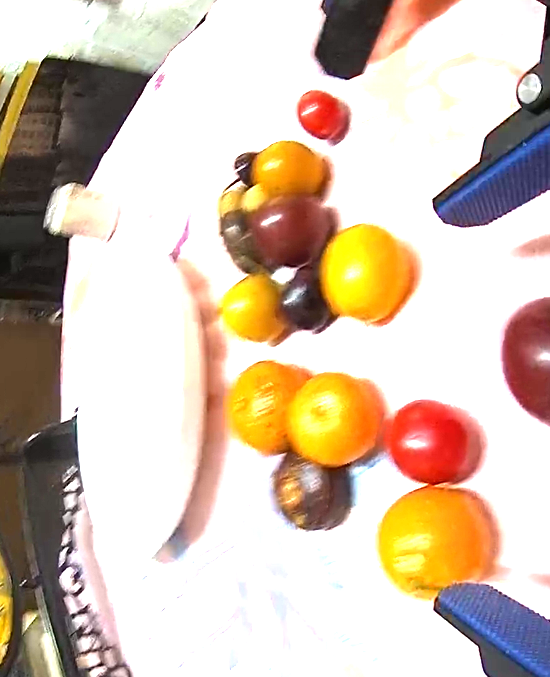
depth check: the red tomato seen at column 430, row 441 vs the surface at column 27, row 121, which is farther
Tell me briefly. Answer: The surface at column 27, row 121 is the farther one.
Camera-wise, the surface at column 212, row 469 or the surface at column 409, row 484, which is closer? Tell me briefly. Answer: The surface at column 409, row 484 is closer.
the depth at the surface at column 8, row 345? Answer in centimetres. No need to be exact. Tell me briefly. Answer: The depth is 110 cm.
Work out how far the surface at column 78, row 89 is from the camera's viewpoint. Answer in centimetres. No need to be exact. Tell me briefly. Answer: That's 151 cm.
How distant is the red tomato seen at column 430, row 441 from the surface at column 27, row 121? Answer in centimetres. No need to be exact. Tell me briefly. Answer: roughly 218 cm
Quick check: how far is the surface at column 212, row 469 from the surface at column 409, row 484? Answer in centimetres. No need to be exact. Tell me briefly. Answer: They're about 15 cm apart.
